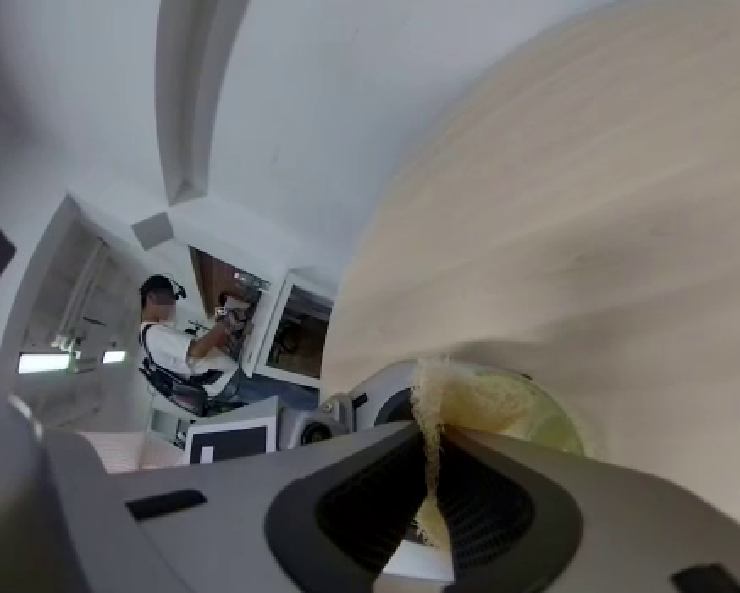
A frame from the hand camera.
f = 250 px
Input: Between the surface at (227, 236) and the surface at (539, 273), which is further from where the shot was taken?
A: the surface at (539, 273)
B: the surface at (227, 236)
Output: B
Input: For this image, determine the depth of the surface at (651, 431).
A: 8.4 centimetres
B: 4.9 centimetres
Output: A
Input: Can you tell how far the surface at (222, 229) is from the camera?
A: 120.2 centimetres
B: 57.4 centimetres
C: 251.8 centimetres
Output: A
